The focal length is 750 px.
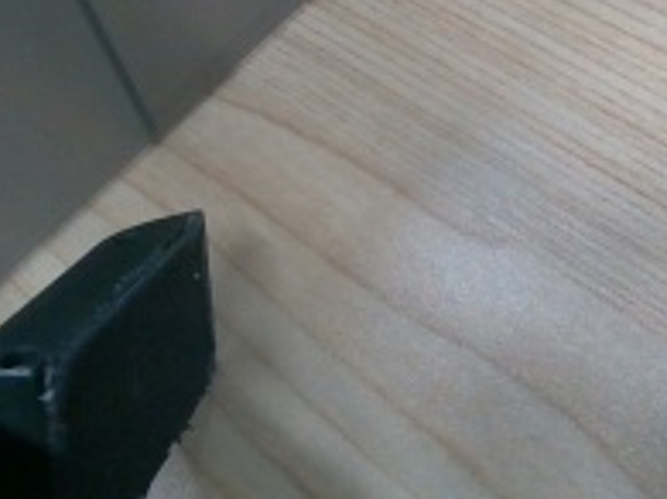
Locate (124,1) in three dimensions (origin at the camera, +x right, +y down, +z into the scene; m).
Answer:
(-0.039, -0.048, 0.147)

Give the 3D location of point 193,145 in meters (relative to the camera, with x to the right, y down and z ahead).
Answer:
(-0.030, -0.023, 0.170)

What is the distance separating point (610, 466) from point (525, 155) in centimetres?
6.5

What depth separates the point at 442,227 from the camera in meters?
0.15

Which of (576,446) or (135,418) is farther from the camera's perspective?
(576,446)

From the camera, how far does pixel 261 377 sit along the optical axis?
14.3 centimetres

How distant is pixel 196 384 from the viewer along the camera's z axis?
101mm

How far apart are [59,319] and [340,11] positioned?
0.406ft

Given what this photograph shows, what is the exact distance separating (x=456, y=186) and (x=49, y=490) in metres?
0.10

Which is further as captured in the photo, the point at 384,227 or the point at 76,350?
the point at 384,227

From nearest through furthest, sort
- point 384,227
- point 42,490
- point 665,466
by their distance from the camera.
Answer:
point 42,490 → point 665,466 → point 384,227

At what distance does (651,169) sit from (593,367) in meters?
0.04

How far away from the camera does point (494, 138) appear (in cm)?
15.7

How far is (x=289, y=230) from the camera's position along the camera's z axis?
0.16 m

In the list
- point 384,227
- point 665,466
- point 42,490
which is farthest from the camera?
point 384,227

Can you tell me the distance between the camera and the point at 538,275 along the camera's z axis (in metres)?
0.14

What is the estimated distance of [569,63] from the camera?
0.532 feet

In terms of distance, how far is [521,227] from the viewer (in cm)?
14.7

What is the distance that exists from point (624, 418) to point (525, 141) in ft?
0.20

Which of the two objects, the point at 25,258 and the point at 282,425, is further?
the point at 25,258

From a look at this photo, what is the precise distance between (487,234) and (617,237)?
0.03 metres

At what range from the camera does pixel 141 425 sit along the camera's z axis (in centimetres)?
8.6

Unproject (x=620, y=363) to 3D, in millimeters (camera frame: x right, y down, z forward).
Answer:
(53, 21, 131)
